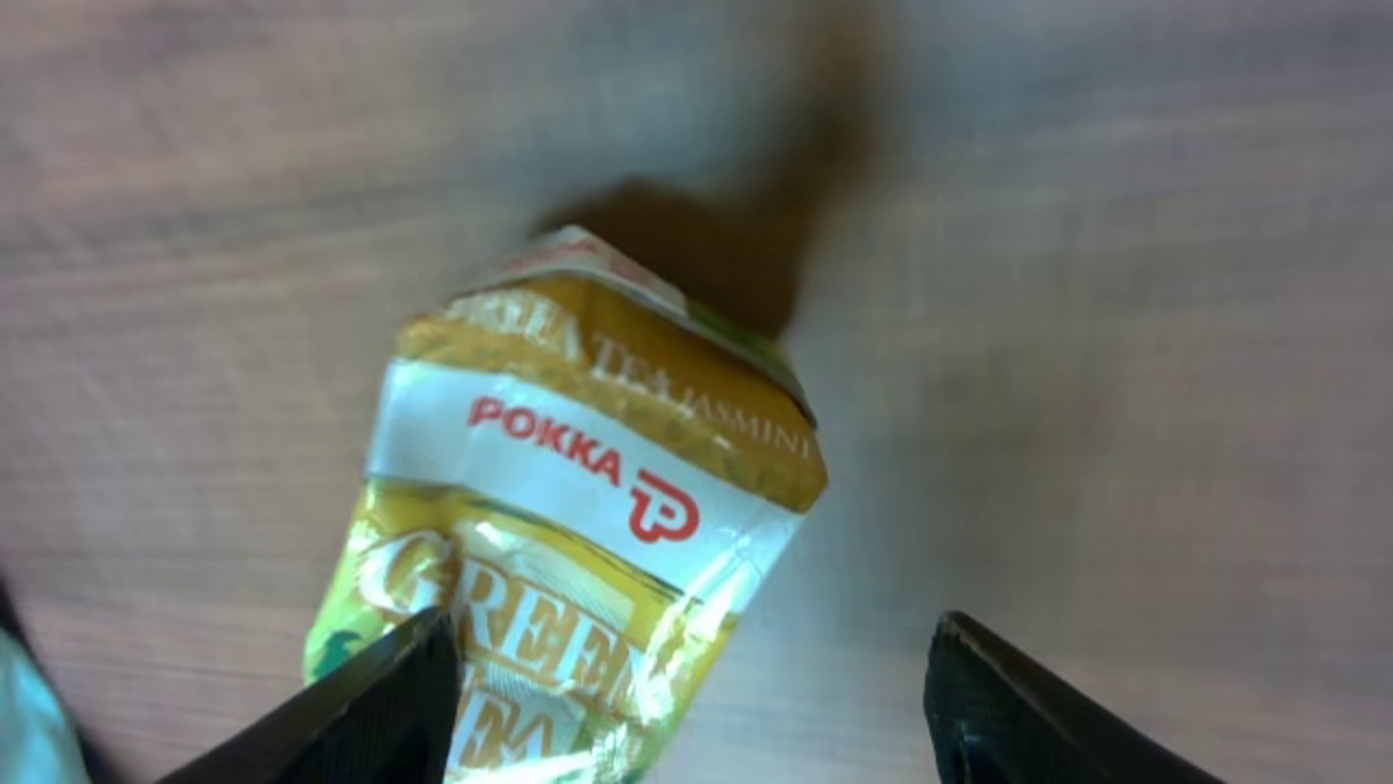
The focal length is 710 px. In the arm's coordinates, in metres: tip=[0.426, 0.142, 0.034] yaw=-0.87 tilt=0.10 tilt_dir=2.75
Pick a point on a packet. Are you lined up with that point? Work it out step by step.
Packet: at (597, 480)
Spot straight below the gripper: (688, 647)
Gap right in the picture ≈ -0.011 m
Gap up in the picture ≈ 0.025 m
Picture right, in the arm's axes = (cos(yaw), sin(yaw)) = (cos(-0.87), sin(-0.87)) = (0.645, -0.764)
Picture up, in the arm's axes = (-sin(yaw), cos(yaw)) = (0.764, 0.645)
Move = gap right * picture right + gap up * picture up = -0.011 * (0.645, -0.764) + 0.025 * (0.764, 0.645) = (0.012, 0.025) m
New position = tip + move = (0.426, 0.142) + (0.012, 0.025) = (0.438, 0.167) m
Length of the move = sqrt(0.012^2 + 0.025^2) = 0.028 m
Lined up (within 0.02 m)? 0.028 >= 0.02, so no
